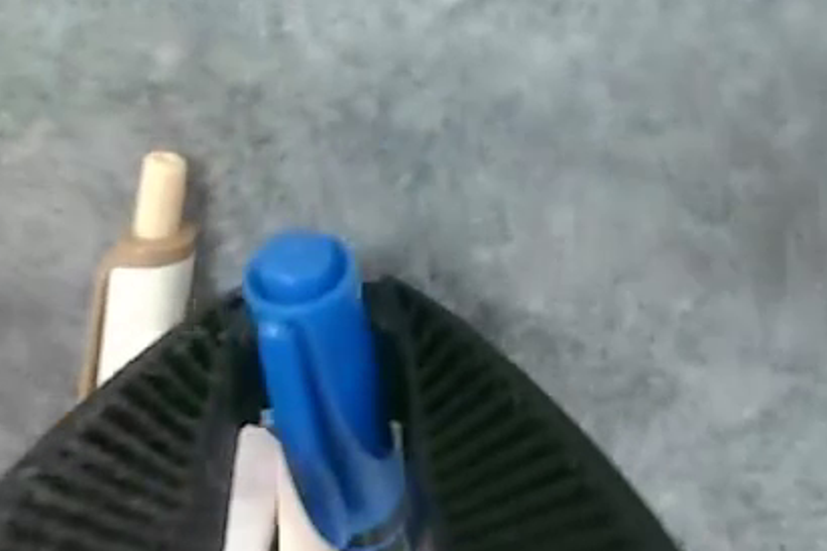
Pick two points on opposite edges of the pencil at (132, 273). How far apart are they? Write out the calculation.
Physical span: about 1.3 cm
Endpoints: (100, 268), (191, 283)
Span in pixels = sqrt((191 - 100)^2 + (283 - 268)^2) = 92 px
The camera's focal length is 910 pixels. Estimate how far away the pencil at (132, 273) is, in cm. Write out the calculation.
Distance from the camera = focal length * physical span / span in pixels = 910 * 1.3 / 92 = 12.9 cm
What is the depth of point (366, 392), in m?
0.12
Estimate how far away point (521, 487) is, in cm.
9.2
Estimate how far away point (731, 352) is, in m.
0.13
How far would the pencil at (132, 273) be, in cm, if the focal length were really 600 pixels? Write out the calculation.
Distance from the camera = focal length * physical span / span in pixels = 600 * 1.3 / 92 = 8.5 cm
